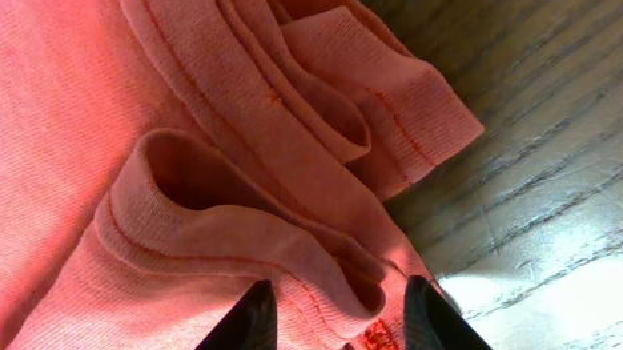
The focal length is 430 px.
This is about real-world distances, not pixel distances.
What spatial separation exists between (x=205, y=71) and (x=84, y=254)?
4.9 cm

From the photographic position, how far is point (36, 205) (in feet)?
0.353

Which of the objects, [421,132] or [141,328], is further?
[141,328]

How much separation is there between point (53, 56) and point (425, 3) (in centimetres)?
7.5

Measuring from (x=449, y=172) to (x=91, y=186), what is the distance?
8.0 cm

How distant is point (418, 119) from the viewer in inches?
3.11

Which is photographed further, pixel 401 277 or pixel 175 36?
pixel 401 277

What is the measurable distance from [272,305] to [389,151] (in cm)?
4.1

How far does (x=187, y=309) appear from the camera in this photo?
99 mm

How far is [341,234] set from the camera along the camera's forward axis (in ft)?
0.293

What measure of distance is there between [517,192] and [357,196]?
34 mm

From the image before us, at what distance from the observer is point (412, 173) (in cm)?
8.5

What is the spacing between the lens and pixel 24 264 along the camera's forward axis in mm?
117

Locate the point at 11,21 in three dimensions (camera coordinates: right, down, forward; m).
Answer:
(-0.061, -0.031, 0.090)

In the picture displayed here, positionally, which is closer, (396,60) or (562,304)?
(396,60)

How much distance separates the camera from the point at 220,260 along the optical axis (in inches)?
3.41

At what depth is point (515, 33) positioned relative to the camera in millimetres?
77

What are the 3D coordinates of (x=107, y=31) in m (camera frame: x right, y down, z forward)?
(-0.039, -0.027, 0.083)

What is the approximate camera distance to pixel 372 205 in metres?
0.087

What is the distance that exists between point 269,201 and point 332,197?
1.2cm

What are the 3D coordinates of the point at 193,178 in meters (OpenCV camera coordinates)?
(-0.023, 0.001, 0.087)
